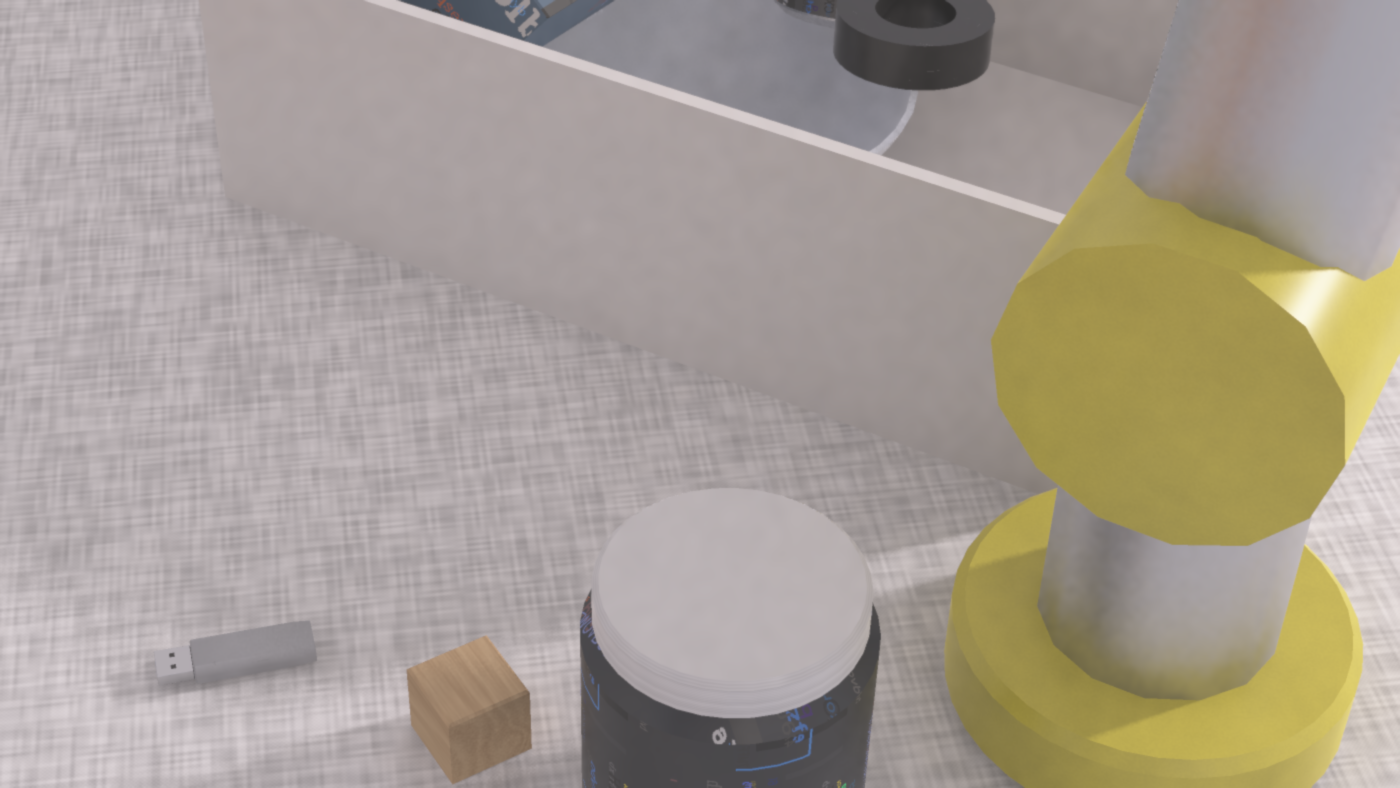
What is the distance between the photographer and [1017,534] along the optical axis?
79.0 cm

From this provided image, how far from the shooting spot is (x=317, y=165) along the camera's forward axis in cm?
94.1

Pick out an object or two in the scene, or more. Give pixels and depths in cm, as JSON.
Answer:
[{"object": "USB stick", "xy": [237, 654], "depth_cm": 77.6}]

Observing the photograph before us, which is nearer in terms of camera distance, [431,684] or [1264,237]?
[1264,237]

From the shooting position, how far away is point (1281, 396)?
0.620 metres

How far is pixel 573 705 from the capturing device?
77.4 centimetres

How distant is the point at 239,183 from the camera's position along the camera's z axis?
3.187 feet

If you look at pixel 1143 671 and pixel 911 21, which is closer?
pixel 1143 671

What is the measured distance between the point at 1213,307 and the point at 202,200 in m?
0.503

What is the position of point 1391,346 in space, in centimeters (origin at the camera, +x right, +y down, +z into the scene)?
(19.1, -1.3, 64.9)

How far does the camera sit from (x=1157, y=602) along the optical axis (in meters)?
0.709

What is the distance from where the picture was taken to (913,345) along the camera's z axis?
84.3 centimetres

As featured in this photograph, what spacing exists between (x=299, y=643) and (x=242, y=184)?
0.856 ft

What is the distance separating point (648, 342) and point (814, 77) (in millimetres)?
180

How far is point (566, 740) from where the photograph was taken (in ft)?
2.503

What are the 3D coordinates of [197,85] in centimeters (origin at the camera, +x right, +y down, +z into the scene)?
(-22.4, -13.7, 104.3)

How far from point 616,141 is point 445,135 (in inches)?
3.10

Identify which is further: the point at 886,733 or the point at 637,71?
the point at 637,71
